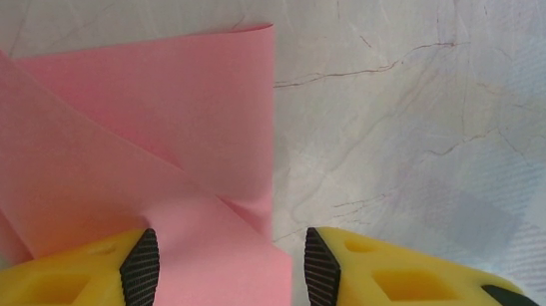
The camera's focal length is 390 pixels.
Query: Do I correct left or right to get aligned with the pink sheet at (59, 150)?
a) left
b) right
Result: a) left
